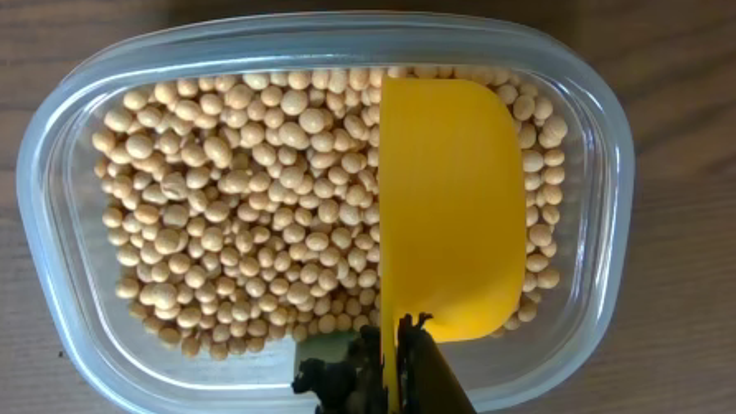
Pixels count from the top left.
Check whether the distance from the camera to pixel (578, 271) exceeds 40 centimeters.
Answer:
nope
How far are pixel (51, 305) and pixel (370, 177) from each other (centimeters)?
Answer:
9.6
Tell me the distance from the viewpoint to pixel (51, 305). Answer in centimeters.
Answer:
14.8
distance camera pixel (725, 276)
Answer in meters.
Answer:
0.241
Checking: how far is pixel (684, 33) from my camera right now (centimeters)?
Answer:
19.6
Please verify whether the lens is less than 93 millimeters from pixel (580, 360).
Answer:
nope
